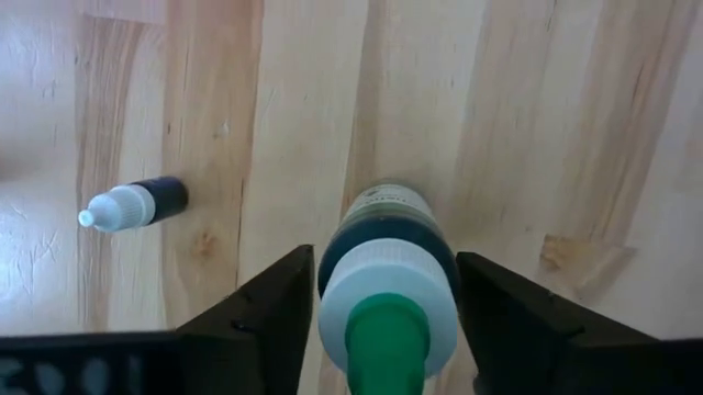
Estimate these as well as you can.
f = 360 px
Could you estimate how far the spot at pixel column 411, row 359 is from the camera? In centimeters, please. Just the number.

5.5

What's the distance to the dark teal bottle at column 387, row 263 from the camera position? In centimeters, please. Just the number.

6.4

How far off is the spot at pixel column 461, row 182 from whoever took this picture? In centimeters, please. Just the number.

15.4

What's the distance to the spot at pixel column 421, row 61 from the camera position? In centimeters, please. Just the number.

14.6

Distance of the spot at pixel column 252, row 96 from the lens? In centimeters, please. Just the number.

15.4

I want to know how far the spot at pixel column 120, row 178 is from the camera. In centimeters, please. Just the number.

16.6

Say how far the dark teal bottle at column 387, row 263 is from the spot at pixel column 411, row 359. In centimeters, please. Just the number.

1.6

